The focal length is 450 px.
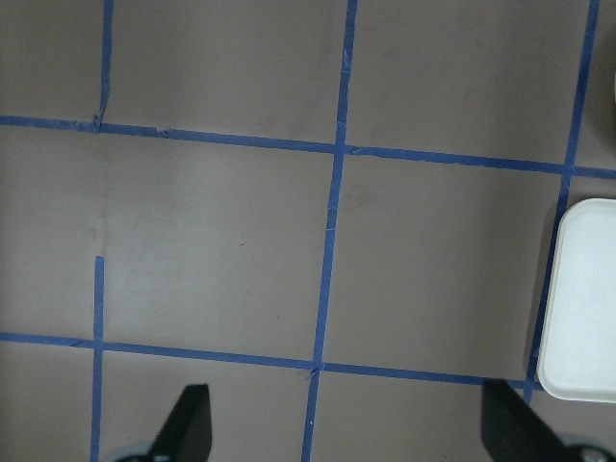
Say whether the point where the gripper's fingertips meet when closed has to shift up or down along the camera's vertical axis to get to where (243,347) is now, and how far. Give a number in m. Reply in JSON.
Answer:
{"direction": "down", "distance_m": 0.073}

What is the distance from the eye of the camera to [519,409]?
123 mm

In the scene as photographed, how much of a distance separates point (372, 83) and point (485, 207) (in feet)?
0.573

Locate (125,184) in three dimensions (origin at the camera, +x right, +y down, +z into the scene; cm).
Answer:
(-19.4, -4.9, 47.2)

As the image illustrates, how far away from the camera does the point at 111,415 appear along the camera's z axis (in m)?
0.514

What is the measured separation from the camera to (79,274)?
48.8 centimetres

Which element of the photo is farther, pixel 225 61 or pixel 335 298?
pixel 335 298

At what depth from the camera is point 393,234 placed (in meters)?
0.477

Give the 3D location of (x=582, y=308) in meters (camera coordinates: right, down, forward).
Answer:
(0.295, 0.084, 0.483)

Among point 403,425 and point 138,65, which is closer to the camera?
point 138,65

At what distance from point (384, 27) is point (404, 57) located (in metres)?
0.035

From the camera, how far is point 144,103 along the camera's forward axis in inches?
18.11

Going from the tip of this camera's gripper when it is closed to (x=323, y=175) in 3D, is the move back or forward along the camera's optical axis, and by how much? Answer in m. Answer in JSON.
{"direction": "forward", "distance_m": 0.309}

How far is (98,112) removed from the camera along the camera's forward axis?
462 millimetres

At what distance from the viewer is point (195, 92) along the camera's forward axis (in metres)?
0.458

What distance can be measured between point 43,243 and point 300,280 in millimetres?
281

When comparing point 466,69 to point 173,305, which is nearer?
point 466,69

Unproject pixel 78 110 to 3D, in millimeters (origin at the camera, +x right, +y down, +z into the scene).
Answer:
(-239, -125, 462)

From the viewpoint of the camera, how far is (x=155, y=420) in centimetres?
51.4

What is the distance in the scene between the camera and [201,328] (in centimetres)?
49.6

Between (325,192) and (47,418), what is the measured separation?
1.360 ft

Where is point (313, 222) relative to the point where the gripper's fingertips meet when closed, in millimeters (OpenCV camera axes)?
(-8, -66, 316)

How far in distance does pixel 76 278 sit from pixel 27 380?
139 millimetres

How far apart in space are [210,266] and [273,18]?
263mm

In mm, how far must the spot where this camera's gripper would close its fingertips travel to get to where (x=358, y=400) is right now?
373
